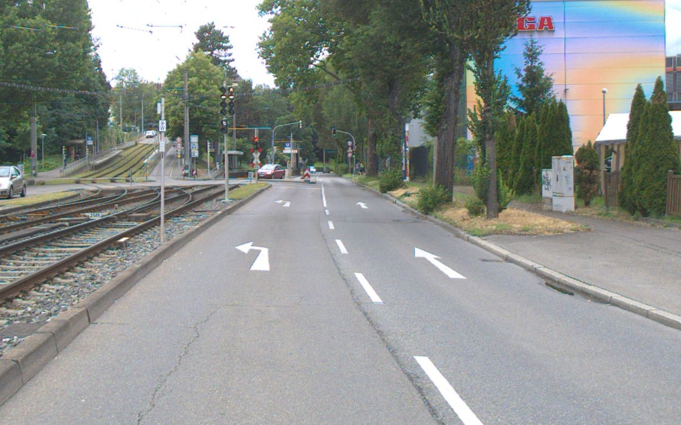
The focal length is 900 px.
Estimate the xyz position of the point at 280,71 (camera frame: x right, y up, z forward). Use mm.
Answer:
(-4521, 10056, 66516)

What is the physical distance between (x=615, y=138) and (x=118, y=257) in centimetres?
2105

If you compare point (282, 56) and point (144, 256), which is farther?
point (282, 56)

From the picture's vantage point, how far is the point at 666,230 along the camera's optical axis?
66.1ft

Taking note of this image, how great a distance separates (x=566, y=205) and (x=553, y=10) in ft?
138

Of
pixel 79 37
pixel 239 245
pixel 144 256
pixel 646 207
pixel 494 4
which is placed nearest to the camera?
pixel 144 256

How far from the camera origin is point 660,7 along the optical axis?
65.8 meters

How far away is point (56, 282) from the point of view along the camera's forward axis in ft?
38.7

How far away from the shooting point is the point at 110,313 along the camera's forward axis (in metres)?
9.08

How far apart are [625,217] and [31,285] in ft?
55.0

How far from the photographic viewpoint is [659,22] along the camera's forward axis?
65.9m

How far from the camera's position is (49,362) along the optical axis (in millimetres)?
6621

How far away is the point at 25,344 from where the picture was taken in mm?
7173

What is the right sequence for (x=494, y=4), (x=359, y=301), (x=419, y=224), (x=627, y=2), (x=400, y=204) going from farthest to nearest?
(x=627, y=2), (x=400, y=204), (x=419, y=224), (x=494, y=4), (x=359, y=301)

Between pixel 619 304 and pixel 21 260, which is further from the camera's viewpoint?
pixel 21 260

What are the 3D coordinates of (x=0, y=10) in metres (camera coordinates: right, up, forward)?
(-28.31, 16.07, 72.26)

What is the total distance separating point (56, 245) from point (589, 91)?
54356mm

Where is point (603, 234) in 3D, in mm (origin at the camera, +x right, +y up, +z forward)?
(5458, -421, 19220)

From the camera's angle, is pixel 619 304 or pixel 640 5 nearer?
pixel 619 304

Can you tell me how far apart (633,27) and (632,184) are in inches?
1834

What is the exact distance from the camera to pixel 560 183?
27.6 m

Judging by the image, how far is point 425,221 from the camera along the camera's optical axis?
26894 millimetres

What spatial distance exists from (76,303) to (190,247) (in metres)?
7.60
